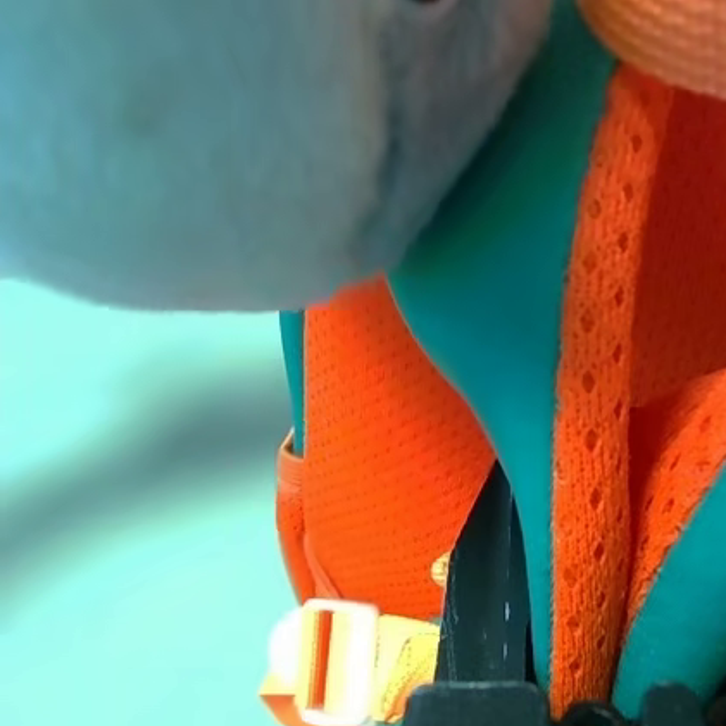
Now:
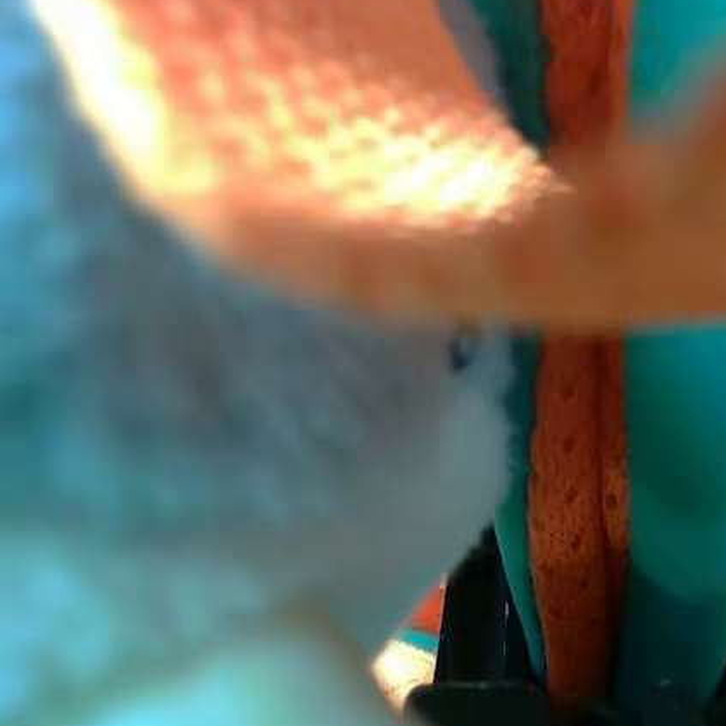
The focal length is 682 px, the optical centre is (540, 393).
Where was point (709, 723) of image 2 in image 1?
on the gripper
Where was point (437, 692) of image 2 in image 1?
on the gripper
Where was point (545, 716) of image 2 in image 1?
on the gripper
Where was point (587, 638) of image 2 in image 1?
moved
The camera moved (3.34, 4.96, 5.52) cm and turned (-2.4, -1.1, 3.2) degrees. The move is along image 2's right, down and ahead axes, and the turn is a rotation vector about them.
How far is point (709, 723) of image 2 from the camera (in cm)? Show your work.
Same point in image 1: it moves with the camera, so can't triangulate
Depth by eye ≈ 6.6 cm
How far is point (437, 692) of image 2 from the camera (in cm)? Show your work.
Same point in image 1: it moves with the camera, so can't triangulate
Depth by eye ≈ 6.9 cm
